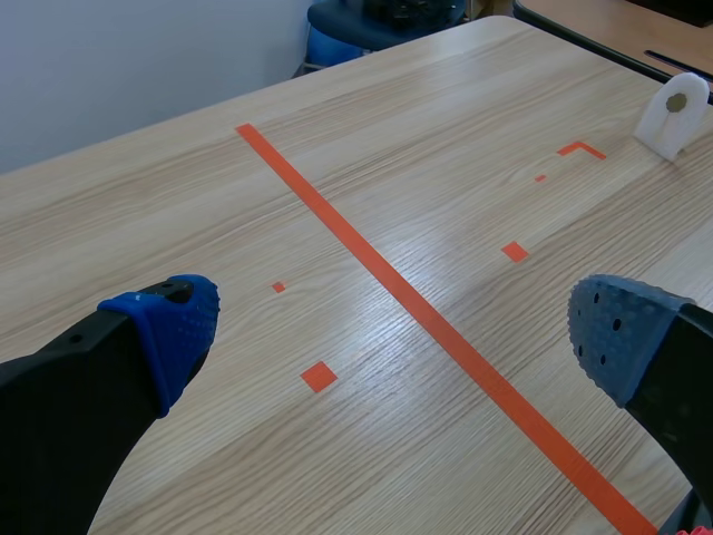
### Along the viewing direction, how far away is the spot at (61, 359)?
0.068 meters.

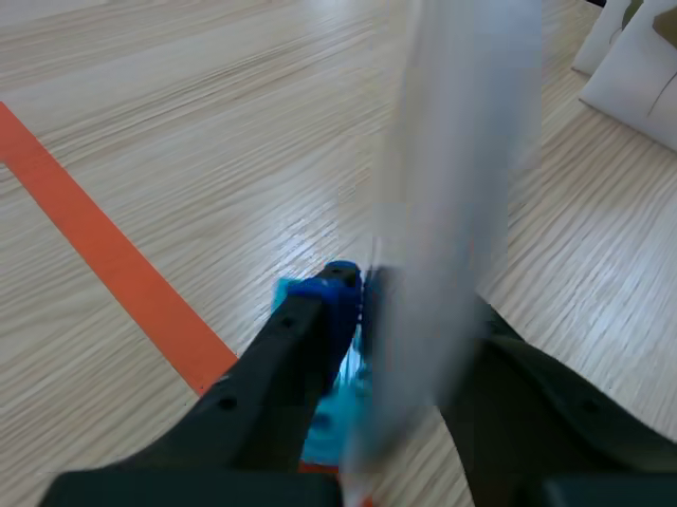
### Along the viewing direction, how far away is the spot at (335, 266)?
0.153 meters.

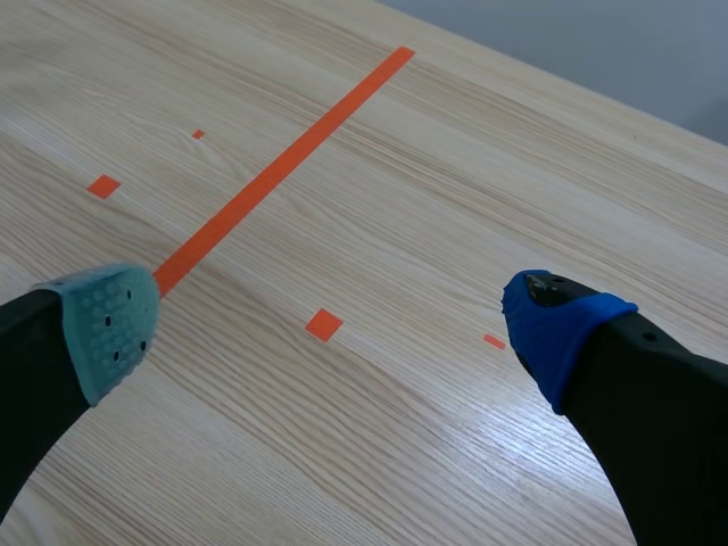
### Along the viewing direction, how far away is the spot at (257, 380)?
0.289 meters.

